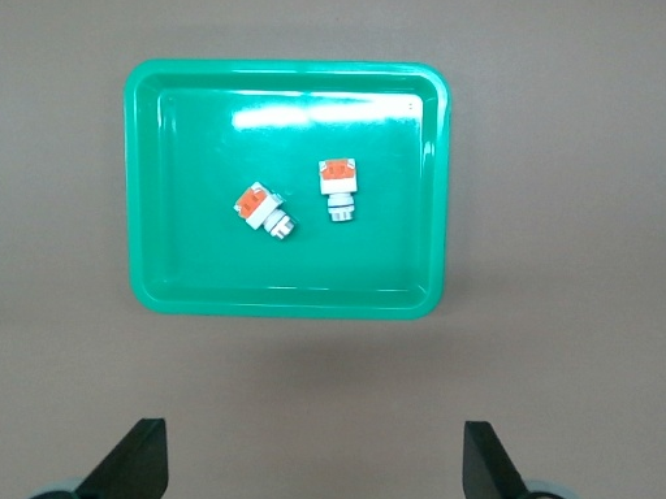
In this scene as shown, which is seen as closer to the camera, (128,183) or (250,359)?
(128,183)

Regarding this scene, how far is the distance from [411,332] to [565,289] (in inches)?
6.90

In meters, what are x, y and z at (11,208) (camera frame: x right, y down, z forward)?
(-0.357, -0.046, 0.566)

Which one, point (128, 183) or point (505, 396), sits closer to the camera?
point (128, 183)

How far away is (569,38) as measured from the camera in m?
0.51

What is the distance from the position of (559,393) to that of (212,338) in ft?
1.30

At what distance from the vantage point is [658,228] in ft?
1.74

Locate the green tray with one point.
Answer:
[189, 274]

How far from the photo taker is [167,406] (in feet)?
1.93

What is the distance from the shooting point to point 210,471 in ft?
1.96

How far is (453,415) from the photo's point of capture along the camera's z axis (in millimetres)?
572

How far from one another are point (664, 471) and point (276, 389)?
457mm

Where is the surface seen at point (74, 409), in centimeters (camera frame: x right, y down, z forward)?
(-30.1, 18.7, 59.6)

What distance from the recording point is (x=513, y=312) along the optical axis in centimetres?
55.2

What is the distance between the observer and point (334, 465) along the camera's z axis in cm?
58.8

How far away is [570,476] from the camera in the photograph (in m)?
0.57

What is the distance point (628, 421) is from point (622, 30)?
429 mm

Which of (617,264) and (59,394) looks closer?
(617,264)
